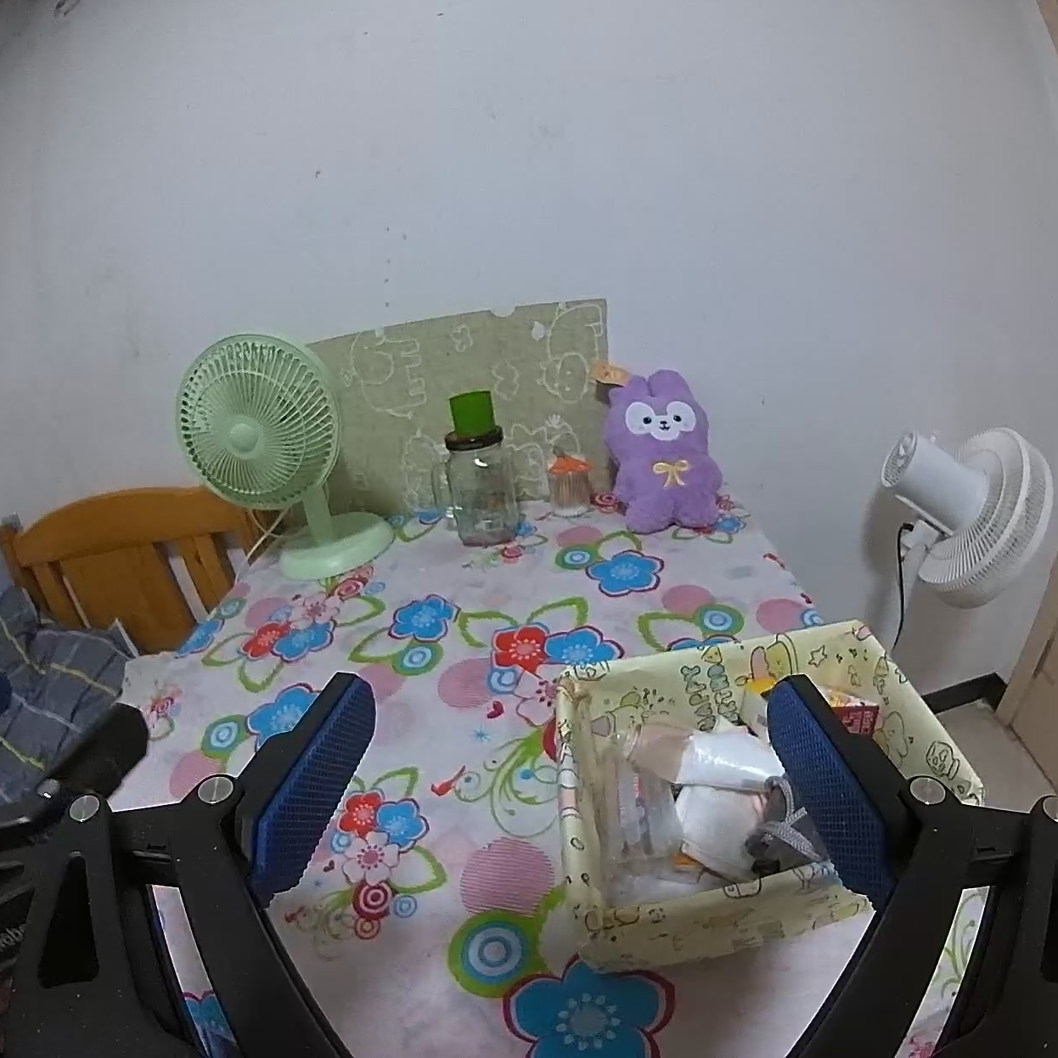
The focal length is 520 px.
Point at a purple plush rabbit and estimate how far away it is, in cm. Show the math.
Pixel: (662, 454)
Edges: (614, 461), (708, 444)
Apparent size = √((708 - 614)² + (461 - 444)²) = 96 px
Physical size ≈ 12.5 cm
Distance = focal length · physical size / apparent size = 520 · 12.5 / 96 = 67.7 cm
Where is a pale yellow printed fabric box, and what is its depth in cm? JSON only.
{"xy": [928, 738], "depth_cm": 20.9}
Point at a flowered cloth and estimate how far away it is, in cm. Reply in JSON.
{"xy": [489, 635], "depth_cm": 49.0}
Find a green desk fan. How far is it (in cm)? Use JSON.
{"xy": [261, 439], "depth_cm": 49.6}
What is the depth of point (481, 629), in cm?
50.1
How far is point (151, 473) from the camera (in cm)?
72.8
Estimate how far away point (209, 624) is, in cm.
54.0
